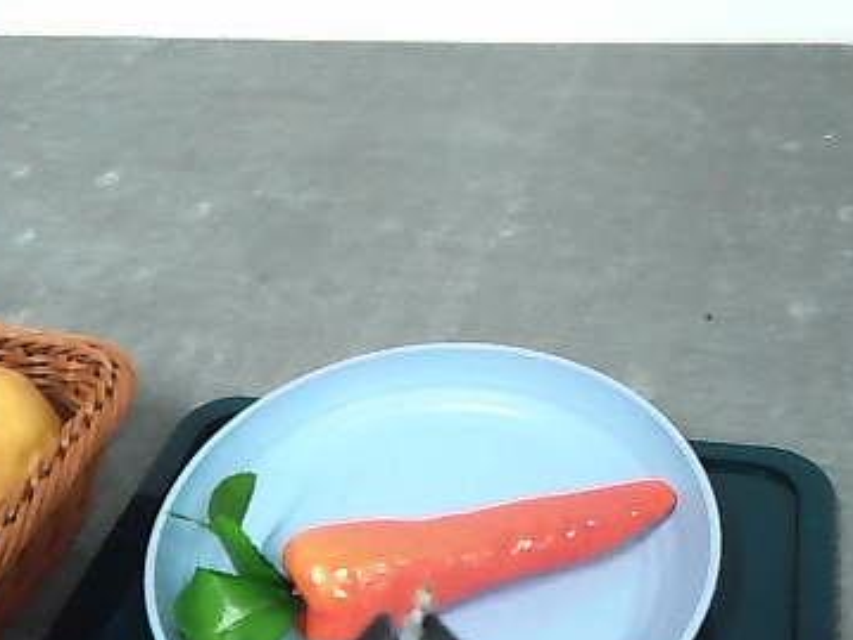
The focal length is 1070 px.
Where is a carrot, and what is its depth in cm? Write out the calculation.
Pixel: (355, 569)
Edges: (299, 593), (676, 495)
Size in the image = √((676 − 299)² + (593 − 495)²) = 390 px
Real size ≈ 13.7 cm
Distance = focal length × real size / size in the image = 1070 × 13.7 / 390 = 37.6 cm
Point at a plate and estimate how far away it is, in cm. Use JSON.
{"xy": [436, 427], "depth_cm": 43.6}
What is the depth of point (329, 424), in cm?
43.7
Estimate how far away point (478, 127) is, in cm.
64.6
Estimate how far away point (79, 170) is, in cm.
67.3
